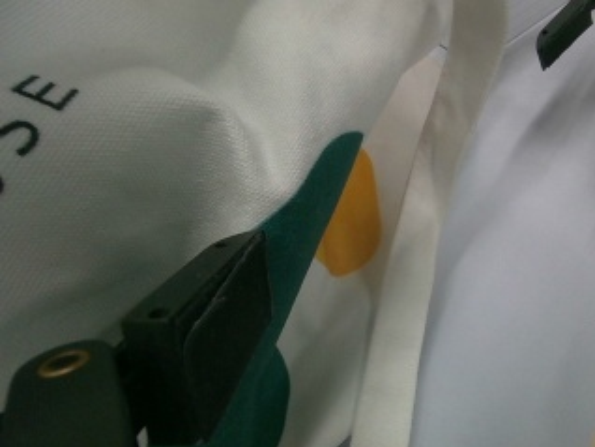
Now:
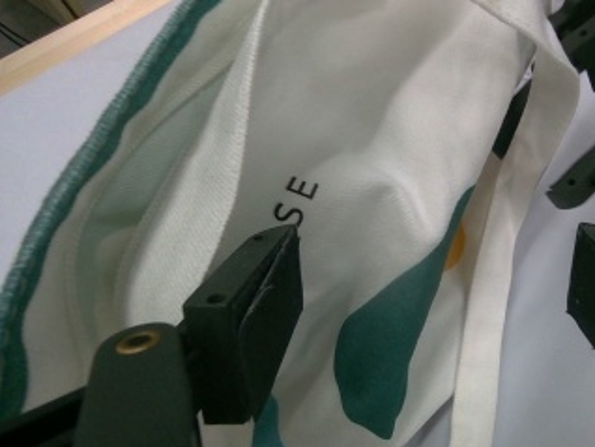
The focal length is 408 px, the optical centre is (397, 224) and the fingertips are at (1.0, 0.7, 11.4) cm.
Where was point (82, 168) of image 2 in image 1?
out of view
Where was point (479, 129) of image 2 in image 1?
[366, 57]
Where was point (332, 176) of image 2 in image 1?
[105, 81]
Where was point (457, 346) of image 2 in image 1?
[359, 368]
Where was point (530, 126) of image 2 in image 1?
[453, 77]
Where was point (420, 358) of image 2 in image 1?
[305, 386]
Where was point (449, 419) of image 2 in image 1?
out of view
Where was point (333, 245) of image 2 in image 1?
[110, 194]
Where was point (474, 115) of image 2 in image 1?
[359, 37]
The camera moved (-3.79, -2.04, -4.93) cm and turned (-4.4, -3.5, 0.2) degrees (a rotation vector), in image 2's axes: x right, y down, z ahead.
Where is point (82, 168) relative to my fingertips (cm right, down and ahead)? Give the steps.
Same point in image 1: out of view, so can't triangulate
Depth ~ 9.0 cm
Right of the camera = (x - centre x) * depth / focal length = (82 - 397) * 9.0 / 408 = -6.9 cm
Down from the camera = (y - centre y) * depth / focal length = (168 - 224) * 9.0 / 408 = -1.2 cm
From the fingertips = (right, down, depth) - fingertips = (-6.9, -1.2, 9.0) - (1.0, 0.7, 11.4) = (-7.9, -1.9, -2.4) cm
If I closed now, would that point be between the fingertips? no
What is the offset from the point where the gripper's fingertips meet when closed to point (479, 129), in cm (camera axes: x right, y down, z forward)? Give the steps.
Same point in image 1: (366, 57)
Lens distortion: small
Corrected for the turn = (366, 57) rotated by (4.4, 3.5, -0.2) degrees = (390, 20)
Disparity in y = 20 - 129 = -109 px
Pixels from centre = 20 - 224 = -204 px
Depth = (focal length * move down - pixels from centre * move ahead) / disparity = (408 * (-2.04) - (-204) * (-4.93)) / (-109) = (-832.32 - 1005.72) / (-109) = -1838.04 / (-109) = 16.9 cm
Right of the camera = (x - centre x) * depth / focal length = (479 - 397) * 16.9 / 408 = 3.4 cm
Down from the camera = (y - centre y) * depth / focal length = (129 - 224) * 16.9 / 408 = -3.9 cm
From the fingertips = (right, down, depth) - fingertips = (3.4, -3.9, 16.9) - (1.0, 0.7, 11.4) = (2.4, -4.6, 5.5) cm
If I closed now, would that point be between the fingertips? no
